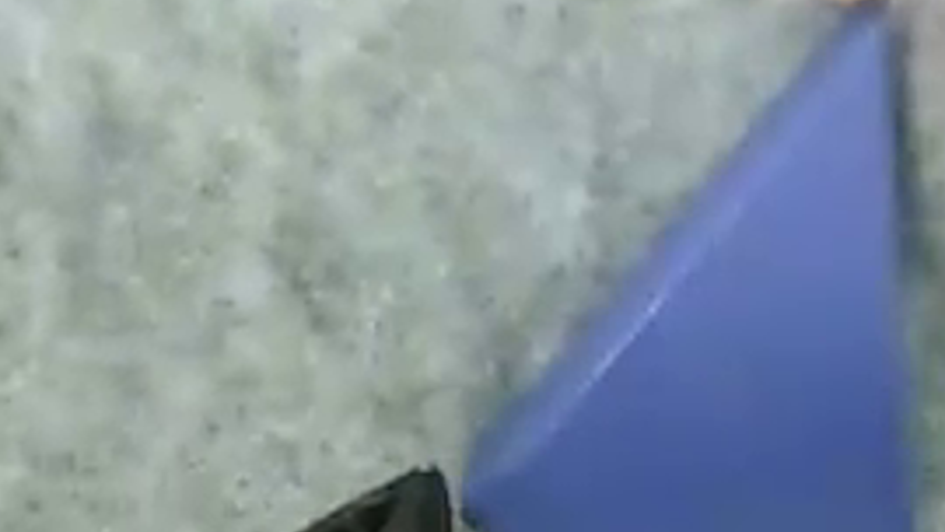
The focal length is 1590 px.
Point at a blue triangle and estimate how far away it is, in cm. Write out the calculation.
Location: (705, 474)
Opposite edges: (487, 429), (904, 410)
Size in pixels = √((904 - 487)² + (429 - 410)²) = 417 px
Physical size ≈ 3.1 cm
Depth = focal length × physical size / size in pixels = 1590 × 3.1 / 417 = 11.8 cm
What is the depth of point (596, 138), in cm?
12.0
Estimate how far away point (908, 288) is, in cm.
12.4
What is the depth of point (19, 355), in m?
0.124
